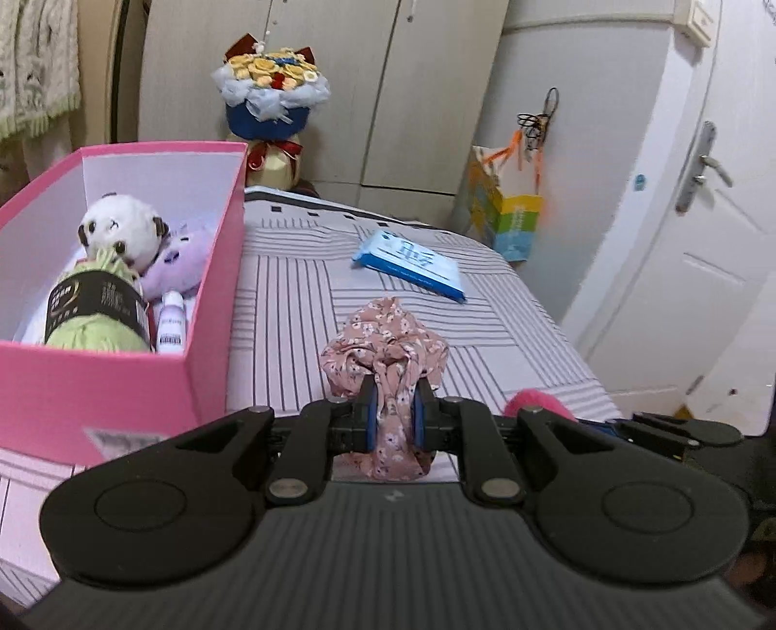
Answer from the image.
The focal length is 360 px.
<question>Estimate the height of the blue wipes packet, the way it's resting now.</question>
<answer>3.3 centimeters</answer>
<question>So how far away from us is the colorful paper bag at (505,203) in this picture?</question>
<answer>75.1 centimeters</answer>
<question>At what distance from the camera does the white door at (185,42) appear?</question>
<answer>67.3 centimeters</answer>
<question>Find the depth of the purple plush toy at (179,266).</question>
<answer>26.3 centimeters</answer>
